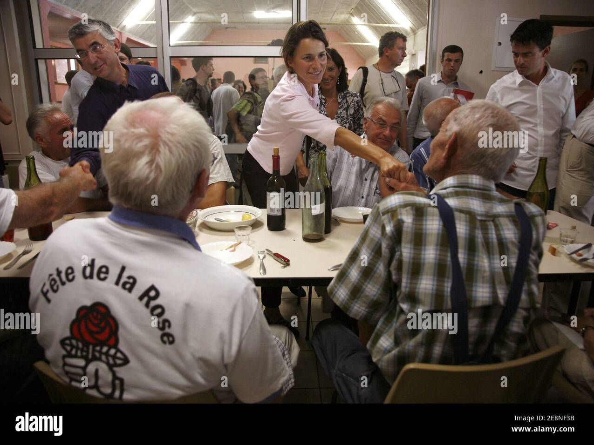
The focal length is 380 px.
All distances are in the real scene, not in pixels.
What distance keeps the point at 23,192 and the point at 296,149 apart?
1535 mm

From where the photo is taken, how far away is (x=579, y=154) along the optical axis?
3012 mm

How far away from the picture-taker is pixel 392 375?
111 centimetres

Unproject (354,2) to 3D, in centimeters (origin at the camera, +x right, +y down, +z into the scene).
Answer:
(76, -291, 506)

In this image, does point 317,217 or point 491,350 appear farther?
point 317,217

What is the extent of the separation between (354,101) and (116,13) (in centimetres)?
326

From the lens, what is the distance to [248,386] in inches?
35.3

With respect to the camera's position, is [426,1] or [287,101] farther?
[426,1]

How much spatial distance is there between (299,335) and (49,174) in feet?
6.12

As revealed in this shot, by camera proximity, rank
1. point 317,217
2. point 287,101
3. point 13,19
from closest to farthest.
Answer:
1. point 317,217
2. point 287,101
3. point 13,19

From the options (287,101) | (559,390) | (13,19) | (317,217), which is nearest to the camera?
(559,390)

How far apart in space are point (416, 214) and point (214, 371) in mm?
637

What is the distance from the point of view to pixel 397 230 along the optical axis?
1050 mm

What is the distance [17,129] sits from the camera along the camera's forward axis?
4287 mm

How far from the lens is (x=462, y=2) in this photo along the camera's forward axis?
4158 millimetres

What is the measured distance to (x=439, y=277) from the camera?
102cm

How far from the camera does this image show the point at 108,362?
0.79m

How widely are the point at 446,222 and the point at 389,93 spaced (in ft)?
10.4

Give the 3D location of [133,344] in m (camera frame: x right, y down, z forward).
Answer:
(-0.33, 0.25, 0.77)

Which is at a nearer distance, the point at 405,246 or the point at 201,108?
the point at 405,246

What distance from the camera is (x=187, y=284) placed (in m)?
0.77

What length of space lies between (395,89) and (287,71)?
5.99 feet

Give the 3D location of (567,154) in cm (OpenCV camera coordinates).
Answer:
(217, -55, 309)
